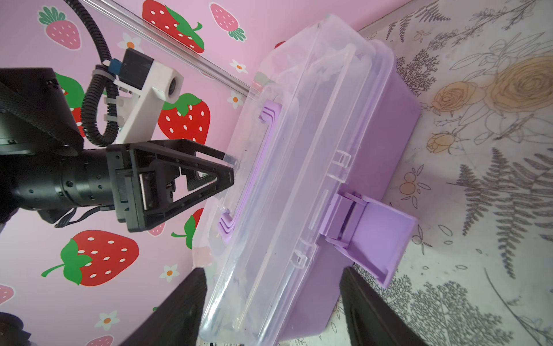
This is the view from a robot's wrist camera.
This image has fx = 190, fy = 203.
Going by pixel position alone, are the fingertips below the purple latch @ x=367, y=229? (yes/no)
Yes.
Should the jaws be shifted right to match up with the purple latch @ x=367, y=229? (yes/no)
Yes.
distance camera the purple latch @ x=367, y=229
Roughly 5.8 inches.
